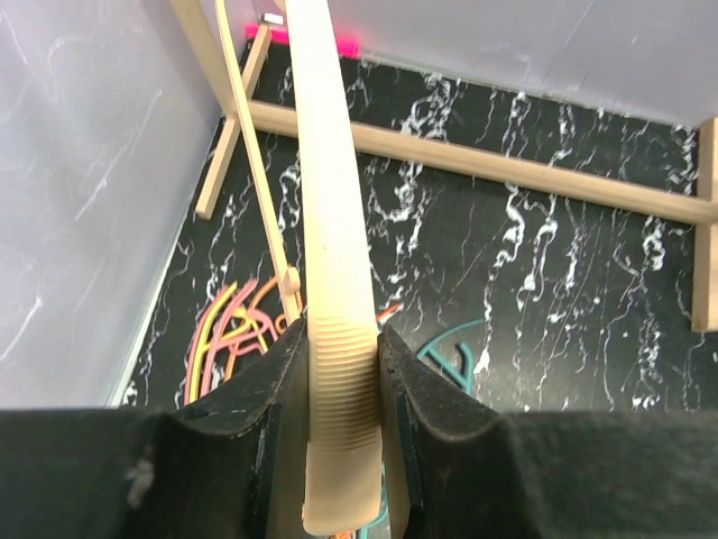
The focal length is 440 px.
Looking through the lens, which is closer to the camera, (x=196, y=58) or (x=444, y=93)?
(x=196, y=58)

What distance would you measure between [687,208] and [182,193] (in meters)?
0.595

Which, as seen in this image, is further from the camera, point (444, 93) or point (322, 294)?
point (444, 93)

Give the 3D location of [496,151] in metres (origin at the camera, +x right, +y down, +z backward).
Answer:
(0.185, -0.154, -0.557)

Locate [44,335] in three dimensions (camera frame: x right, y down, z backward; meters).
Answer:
(-0.274, 0.056, -0.389)

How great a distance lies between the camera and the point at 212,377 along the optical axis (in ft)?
1.617

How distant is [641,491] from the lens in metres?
0.030

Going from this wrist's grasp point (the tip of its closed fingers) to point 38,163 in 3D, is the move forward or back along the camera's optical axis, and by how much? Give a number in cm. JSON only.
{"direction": "forward", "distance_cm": 18.1}

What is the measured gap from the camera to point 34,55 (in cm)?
30.1

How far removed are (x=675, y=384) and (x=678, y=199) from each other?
0.211 m

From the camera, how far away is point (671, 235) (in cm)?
53.1

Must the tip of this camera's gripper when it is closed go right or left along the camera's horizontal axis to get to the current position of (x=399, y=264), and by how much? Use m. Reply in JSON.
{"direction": "right", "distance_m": 0.060}

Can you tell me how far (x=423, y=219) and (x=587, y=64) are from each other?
0.277 meters

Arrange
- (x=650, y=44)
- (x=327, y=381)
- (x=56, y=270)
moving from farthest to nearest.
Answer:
(x=650, y=44), (x=56, y=270), (x=327, y=381)

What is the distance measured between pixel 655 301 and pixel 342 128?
0.527 metres

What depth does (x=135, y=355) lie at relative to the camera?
50.0cm

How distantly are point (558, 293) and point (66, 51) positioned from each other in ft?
1.738

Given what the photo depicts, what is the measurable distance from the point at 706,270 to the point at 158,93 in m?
0.638

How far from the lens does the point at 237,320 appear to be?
48.9 centimetres

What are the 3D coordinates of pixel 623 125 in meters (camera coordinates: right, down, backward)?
(0.354, -0.192, -0.566)

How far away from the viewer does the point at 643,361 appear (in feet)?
1.626

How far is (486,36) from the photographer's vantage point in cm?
53.8

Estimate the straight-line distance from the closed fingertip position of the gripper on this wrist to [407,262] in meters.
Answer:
0.382

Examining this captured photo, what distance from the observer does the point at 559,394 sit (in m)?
0.488

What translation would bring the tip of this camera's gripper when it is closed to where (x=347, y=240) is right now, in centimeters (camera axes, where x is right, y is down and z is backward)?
(0.1, -2.8, 2.2)

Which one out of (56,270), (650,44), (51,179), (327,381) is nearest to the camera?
(327,381)
